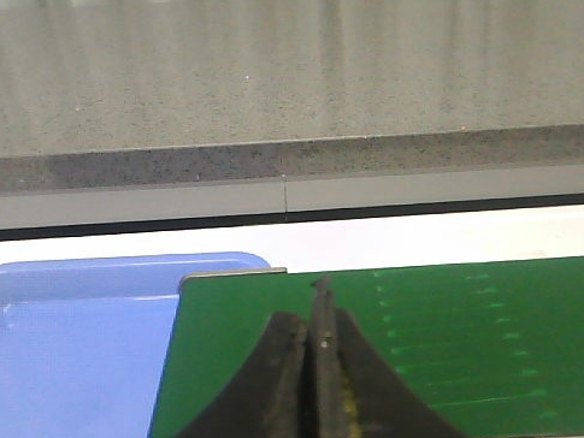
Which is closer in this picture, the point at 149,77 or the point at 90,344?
the point at 90,344

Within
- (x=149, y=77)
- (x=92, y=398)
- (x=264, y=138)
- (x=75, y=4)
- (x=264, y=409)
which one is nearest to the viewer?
(x=264, y=409)

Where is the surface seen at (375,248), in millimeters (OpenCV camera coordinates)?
(81, 29, 571)

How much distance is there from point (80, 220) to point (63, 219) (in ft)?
0.06

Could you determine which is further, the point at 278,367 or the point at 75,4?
the point at 75,4

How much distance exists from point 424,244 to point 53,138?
1.257 ft

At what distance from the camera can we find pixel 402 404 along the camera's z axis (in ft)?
0.26

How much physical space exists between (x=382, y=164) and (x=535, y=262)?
200 millimetres

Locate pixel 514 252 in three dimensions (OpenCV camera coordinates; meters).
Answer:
(0.210, 0.031, 0.553)

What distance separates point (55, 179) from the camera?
1.936 feet

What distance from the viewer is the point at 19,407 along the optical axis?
16.98 inches

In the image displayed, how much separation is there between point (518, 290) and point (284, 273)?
0.16 meters

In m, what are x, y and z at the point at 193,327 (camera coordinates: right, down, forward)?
(-0.065, 0.072, 0.395)

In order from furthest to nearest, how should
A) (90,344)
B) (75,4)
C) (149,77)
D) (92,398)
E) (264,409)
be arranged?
(75,4), (149,77), (90,344), (92,398), (264,409)

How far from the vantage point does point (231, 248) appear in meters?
0.59

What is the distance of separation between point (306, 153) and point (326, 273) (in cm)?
17.6

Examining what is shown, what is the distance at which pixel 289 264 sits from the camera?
22.06 inches

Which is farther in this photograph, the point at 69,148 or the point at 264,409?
the point at 69,148

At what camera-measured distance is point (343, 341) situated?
98mm

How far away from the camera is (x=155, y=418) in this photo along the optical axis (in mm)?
338

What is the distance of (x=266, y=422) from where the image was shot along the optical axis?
75mm

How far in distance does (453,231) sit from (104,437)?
366 mm

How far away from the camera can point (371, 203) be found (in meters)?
0.61
